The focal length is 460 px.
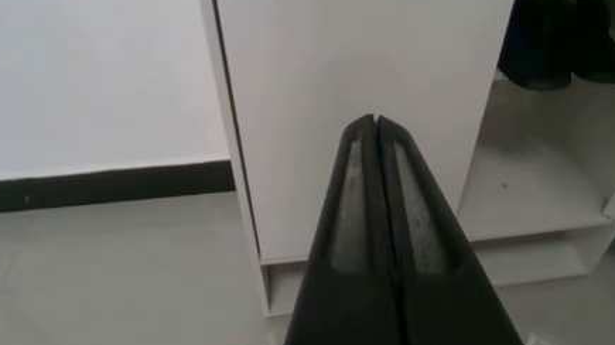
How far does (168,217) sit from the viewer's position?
82.5 cm

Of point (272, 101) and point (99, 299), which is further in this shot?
point (99, 299)

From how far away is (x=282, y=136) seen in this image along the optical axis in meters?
0.454

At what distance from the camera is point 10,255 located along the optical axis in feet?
2.578

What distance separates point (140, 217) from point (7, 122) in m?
0.250

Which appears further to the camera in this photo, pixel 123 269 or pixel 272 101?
pixel 123 269

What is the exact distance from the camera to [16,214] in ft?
2.747

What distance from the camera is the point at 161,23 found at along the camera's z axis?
25.44 inches

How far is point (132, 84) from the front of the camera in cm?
70.7

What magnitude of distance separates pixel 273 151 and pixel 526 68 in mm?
299

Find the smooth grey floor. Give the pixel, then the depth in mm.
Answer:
(71, 273), 763 mm

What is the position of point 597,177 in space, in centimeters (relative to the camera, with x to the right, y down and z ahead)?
(43.4, 0.8, 65.5)

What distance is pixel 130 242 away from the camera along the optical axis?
797mm

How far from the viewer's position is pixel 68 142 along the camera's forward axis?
770mm

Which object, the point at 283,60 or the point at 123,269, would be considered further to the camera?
the point at 123,269

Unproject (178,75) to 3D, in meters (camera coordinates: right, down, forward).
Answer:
(-0.195, -0.148, 0.707)

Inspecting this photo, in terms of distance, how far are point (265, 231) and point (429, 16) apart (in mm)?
300

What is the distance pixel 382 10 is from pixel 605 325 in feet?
2.013
